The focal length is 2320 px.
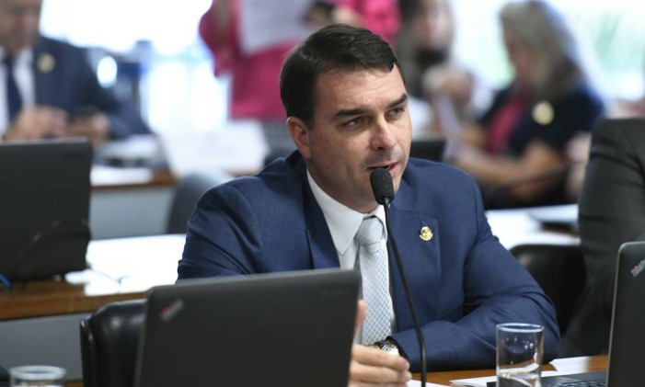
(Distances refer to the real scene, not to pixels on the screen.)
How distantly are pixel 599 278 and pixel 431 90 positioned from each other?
7192 millimetres

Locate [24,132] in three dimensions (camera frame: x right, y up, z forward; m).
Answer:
(-1.14, 0.23, 8.87)

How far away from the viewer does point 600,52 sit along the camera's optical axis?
14.8 meters

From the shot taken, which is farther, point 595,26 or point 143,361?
point 595,26

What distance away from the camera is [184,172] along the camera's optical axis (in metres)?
9.27

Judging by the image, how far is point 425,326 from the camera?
408cm

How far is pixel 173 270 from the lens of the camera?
5.74m

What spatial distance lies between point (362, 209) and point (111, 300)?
3.39 ft

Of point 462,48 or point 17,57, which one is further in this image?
point 462,48

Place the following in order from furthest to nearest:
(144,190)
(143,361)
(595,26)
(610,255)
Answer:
(595,26), (144,190), (610,255), (143,361)

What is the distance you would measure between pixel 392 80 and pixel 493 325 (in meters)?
0.49

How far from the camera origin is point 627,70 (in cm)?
1495

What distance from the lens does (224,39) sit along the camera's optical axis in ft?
34.2

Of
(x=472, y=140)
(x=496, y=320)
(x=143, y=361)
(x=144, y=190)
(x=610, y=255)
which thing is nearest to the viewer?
(x=143, y=361)

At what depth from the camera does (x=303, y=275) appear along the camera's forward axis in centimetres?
276

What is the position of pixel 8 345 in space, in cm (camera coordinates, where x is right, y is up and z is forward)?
(-68, -33, 501)

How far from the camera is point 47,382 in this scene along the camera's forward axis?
279 centimetres

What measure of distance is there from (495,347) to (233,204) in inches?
21.9

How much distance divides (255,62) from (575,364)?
6.24m

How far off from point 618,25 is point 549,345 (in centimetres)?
1110

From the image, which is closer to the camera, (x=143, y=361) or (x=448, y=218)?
(x=143, y=361)

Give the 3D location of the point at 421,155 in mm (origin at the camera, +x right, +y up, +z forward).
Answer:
(288, 109, 6723)

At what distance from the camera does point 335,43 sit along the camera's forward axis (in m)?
4.25
